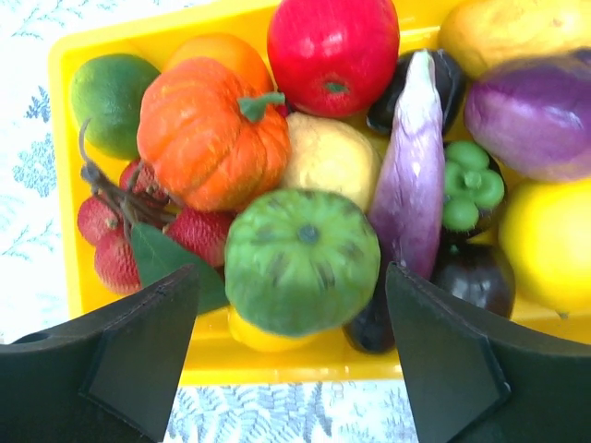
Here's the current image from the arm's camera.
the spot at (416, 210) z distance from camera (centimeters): 18.2
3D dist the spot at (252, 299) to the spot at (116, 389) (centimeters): 7.8
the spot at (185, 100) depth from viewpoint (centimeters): 15.8
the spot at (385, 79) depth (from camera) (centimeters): 20.2
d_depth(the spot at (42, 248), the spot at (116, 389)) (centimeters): 24.4
